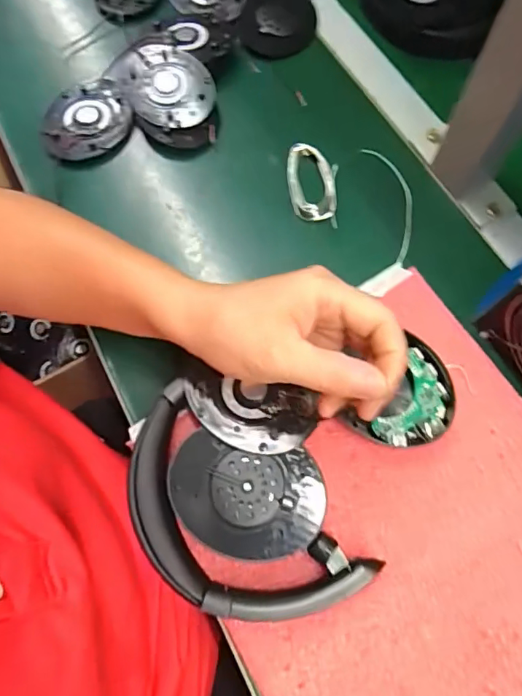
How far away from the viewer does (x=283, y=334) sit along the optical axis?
0.244 metres

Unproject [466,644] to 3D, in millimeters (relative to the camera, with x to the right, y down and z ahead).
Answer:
(118, 166, 298)

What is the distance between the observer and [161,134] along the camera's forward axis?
0.395 m

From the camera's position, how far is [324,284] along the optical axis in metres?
0.247

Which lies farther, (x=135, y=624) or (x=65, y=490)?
(x=135, y=624)

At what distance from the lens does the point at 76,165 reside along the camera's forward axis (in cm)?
40.6

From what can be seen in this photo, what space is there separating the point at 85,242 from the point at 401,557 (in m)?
0.271

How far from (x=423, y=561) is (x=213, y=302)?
0.200 meters

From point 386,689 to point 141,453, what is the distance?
7.39 inches

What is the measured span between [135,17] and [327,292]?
366 millimetres

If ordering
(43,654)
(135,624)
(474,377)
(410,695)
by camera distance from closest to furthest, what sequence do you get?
(43,654)
(410,695)
(474,377)
(135,624)

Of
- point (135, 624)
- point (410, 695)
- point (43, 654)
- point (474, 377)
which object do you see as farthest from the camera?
point (135, 624)

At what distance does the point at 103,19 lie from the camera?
1.464 ft

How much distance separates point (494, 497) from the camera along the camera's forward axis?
1.046ft

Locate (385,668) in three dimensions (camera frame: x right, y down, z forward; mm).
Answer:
(70, 176, 297)

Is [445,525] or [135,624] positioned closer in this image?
[445,525]

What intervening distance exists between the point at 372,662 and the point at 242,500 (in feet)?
0.379

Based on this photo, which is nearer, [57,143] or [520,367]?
[520,367]

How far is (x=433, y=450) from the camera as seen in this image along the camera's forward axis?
32.8 centimetres

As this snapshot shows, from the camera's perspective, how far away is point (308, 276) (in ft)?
0.816

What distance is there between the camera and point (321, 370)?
241 millimetres

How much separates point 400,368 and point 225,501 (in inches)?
4.93

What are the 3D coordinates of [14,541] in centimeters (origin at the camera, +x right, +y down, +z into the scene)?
(-12.0, 9.3, 27.0)
